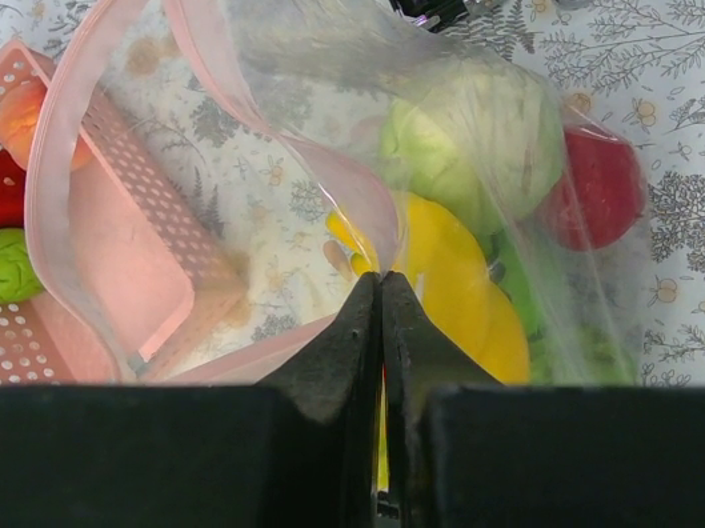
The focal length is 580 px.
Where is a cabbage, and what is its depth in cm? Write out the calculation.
Location: (473, 144)
Endpoints: (437, 202), (520, 68)
Size in the image = sqrt((520 - 437)^2 + (202 - 68)^2) = 158 px
Real size: about 8.0 cm
Distance = focal length * real size / size in the image = 580 * 8.0 / 158 = 29.4 cm
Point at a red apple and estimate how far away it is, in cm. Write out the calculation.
Location: (591, 208)
Endpoints: (577, 249), (615, 136)
Size in the image = sqrt((615 - 577)^2 + (249 - 136)^2) = 119 px
Real size: about 7.5 cm
Distance = focal length * real size / size in the image = 580 * 7.5 / 119 = 36.6 cm
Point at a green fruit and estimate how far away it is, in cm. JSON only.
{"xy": [1, 282], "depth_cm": 48.8}
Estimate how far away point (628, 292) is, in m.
0.37
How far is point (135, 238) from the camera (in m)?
0.51
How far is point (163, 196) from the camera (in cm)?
46.8
